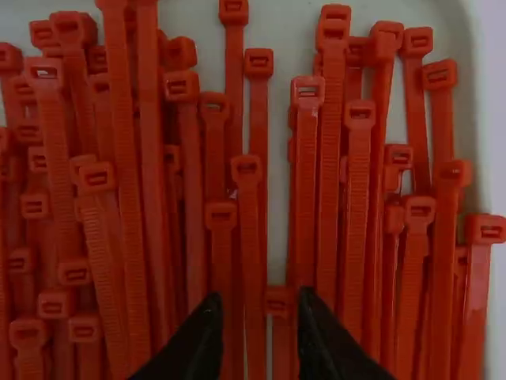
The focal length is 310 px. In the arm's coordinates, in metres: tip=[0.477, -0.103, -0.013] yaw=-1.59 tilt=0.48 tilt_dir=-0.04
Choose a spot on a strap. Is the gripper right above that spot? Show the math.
Strap: pixel (247, 166)
Spot straight below the gripper: (261, 304)
Offset right in the image ≈ -0.004 m
Offset up in the image ≈ 0.042 m
Image right, in the arm's axes = (cos(yaw), sin(yaw)) = (cos(-1.59), sin(-1.59)) = (-0.019, -1.000)
Image up, in the arm's axes = (-sin(yaw), cos(yaw)) = (1.000, -0.019)
Move = offset right × image right + offset up × image up = -0.004 × (-0.019, -1.000) + 0.042 × (1.000, -0.019) = (0.042, 0.003) m
Target = tip + move = (0.477, -0.103) + (0.042, 0.003) = (0.519, -0.100) m
Length of the move = √(0.042² + 0.003²) = 0.042 m
Lined up (within 0.02 m)? 0.042 ≥ 0.02, so no
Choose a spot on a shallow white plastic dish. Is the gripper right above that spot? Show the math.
Shallow white plastic dish: pixel (468, 25)
Spot straight below the gripper: (261, 304)
Offset right in the image ≈ 0.068 m
Offset up in the image ≈ 0.088 m
Image right, in the arm's axes = (cos(yaw), sin(yaw)) = (cos(-1.59), sin(-1.59)) = (-0.019, -1.000)
Image up, in the arm's axes = (-sin(yaw), cos(yaw)) = (1.000, -0.019)
Move = offset right × image right + offset up × image up = 0.068 × (-0.019, -1.000) + 0.088 × (1.000, -0.019) = (0.087, -0.070) m
Target = tip + move = (0.477, -0.103) + (0.087, -0.070) = (0.564, -0.173) m
Length of the move = √(0.087² + (-0.070)²) = 0.112 m
Lined up (within 0.02 m)? 0.112 ≥ 0.02, so no
